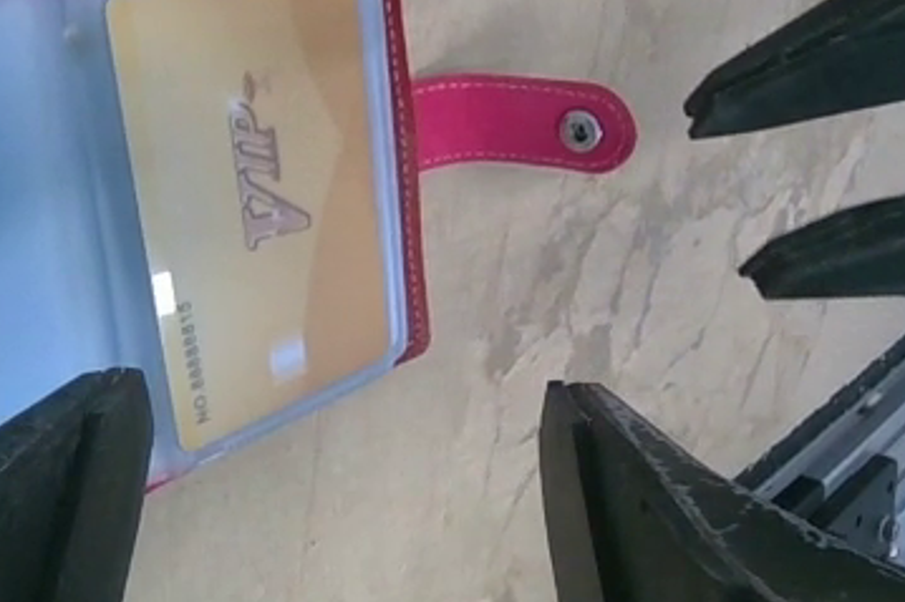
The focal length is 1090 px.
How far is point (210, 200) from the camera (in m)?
0.198
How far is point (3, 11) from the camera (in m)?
0.165
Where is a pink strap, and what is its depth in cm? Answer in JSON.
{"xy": [513, 119], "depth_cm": 24.8}
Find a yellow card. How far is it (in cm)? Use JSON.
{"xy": [238, 44], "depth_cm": 19.6}
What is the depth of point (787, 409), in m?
0.454
